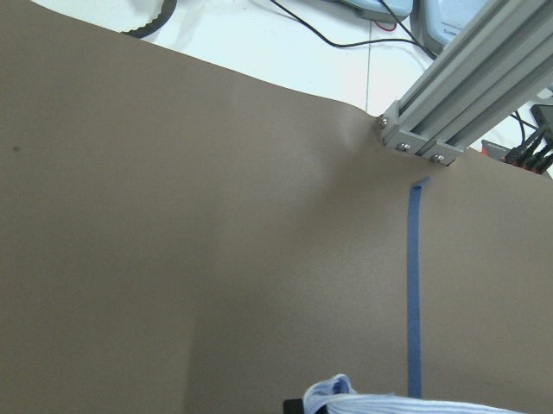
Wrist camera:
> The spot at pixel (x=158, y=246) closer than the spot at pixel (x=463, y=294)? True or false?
true
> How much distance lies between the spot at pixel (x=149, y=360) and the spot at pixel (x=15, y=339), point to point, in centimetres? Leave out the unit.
6.7
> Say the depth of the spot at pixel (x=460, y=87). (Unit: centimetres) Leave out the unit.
27.4
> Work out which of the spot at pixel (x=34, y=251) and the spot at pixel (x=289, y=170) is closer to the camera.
spot at pixel (x=34, y=251)
